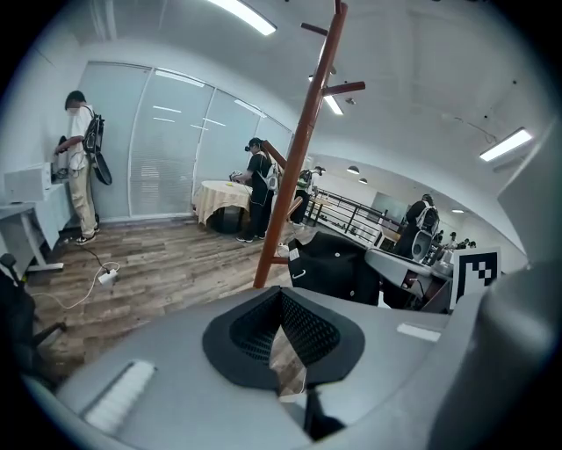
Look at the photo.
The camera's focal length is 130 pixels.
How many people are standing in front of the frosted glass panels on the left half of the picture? Two people
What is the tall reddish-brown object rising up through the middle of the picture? It is a wooden coat stand with pegs.
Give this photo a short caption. People working in a bright room
Which would the camera see as farther away: the cap seen at x=338, y=263 or the cloth-covered round table seen at x=219, y=198? Answer in a sentence. Between the cap seen at x=338, y=263 and the cloth-covered round table seen at x=219, y=198, the greater distance from the camera belongs to the cloth-covered round table.
